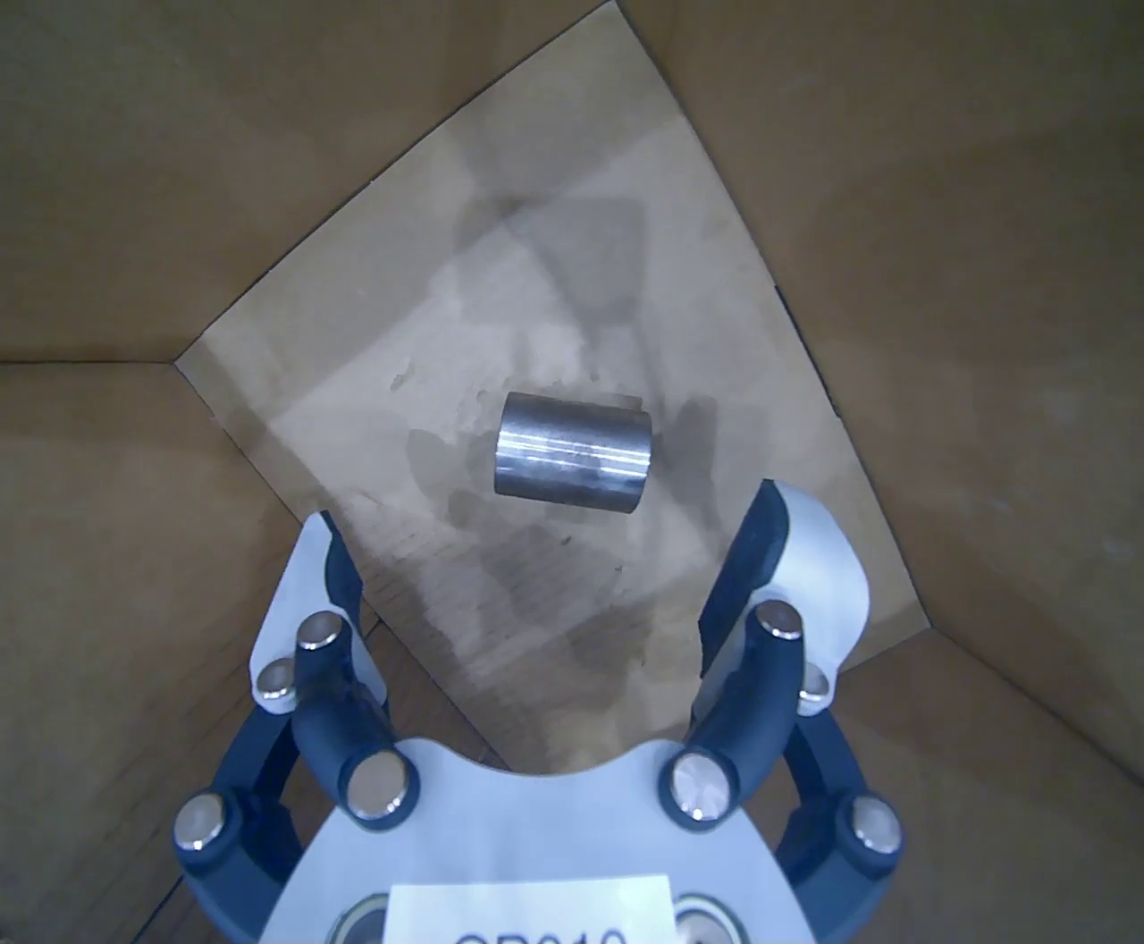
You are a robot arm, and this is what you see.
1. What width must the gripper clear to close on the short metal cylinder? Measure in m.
I'd estimate 0.033m.
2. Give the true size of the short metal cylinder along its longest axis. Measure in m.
0.047m, roughly.
